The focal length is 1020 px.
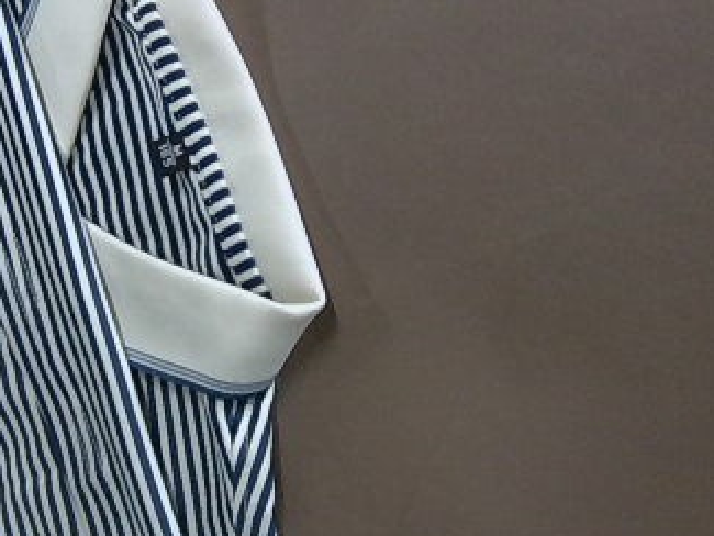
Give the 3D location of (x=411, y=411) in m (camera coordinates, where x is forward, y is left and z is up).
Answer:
(0.340, -0.018, -0.047)

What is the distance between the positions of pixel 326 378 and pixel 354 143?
81mm

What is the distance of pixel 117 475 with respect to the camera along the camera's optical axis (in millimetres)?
370

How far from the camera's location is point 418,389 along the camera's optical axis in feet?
1.113

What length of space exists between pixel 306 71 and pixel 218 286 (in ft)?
0.264

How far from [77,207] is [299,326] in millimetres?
100

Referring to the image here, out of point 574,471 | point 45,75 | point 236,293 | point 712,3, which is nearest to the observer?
point 712,3

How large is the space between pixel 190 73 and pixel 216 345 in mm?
96

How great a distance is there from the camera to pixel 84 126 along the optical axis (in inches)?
15.03

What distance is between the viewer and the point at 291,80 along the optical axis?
13.79 inches

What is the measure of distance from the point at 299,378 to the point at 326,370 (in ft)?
0.035

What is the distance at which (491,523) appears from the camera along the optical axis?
333 millimetres

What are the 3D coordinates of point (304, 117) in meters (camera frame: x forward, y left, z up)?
(0.349, 0.018, 0.052)

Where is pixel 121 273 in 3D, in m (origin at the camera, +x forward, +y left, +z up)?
(0.372, 0.087, -0.002)

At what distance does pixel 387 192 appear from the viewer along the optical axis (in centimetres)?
34.0

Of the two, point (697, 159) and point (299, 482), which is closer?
point (697, 159)

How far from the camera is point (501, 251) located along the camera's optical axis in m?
0.327

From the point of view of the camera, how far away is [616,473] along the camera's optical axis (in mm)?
318

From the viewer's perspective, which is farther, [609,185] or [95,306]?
[95,306]

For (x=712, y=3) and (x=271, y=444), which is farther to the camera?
(x=271, y=444)

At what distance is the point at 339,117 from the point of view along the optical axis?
0.345 m

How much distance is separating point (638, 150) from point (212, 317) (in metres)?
0.151

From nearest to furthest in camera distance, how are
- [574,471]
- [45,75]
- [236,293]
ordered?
[574,471] → [236,293] → [45,75]
